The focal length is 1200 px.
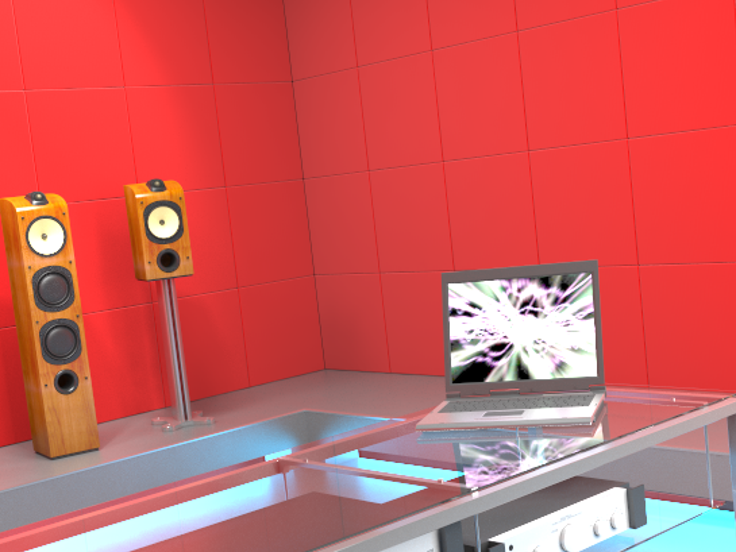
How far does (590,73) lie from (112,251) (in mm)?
2250

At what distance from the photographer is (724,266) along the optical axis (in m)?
4.50

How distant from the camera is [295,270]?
6.16m

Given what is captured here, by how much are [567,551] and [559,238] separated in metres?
3.05

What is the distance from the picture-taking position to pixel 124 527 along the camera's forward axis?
6.14 feet

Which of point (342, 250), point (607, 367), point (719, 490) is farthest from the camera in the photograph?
point (342, 250)

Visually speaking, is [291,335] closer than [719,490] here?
No

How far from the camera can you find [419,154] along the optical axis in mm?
5576

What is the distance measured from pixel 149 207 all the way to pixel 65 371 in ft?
2.53

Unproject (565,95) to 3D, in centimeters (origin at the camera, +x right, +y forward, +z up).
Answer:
(80, 493, 74)

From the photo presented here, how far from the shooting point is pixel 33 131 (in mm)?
5186

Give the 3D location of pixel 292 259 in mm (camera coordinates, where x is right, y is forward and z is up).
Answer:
(-389, 6147, 82)

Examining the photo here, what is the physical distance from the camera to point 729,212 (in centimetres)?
445

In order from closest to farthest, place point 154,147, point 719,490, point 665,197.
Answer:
point 719,490
point 665,197
point 154,147

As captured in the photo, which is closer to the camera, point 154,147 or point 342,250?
point 154,147

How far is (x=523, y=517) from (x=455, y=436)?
0.77 feet

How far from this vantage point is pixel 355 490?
1946 mm

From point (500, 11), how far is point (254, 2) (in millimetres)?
1460

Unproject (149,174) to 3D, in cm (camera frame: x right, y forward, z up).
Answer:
(-102, 558, 47)

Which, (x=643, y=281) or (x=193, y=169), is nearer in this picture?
(x=643, y=281)

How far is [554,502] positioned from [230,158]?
3.98m

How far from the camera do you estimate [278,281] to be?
240 inches

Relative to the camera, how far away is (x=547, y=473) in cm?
200
